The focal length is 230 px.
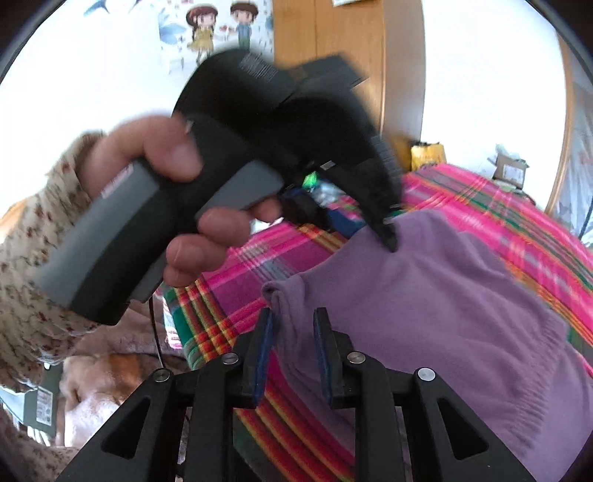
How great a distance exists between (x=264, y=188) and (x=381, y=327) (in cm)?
11.2

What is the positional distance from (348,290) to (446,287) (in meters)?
0.089

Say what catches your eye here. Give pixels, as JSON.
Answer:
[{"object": "floral sleeve", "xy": [26, 237]}]

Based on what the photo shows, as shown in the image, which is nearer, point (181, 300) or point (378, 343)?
point (378, 343)

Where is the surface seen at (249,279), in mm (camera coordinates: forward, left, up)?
(211, 43, -23)

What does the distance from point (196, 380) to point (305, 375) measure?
0.063 metres

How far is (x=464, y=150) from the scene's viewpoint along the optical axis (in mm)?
1002

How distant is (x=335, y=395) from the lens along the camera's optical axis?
63mm

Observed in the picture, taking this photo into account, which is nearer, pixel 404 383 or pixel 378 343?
pixel 404 383

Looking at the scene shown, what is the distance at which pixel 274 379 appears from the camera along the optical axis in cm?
13.7

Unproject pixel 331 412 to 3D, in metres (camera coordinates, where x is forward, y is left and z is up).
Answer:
(0.103, -0.019, -0.086)

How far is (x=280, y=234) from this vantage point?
260 mm

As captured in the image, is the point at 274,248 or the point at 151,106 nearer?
the point at 274,248

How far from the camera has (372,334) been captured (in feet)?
0.438

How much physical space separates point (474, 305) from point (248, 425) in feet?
0.617

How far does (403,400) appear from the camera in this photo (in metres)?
0.063

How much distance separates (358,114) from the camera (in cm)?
7.1

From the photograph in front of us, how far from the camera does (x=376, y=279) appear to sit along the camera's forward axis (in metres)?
0.160
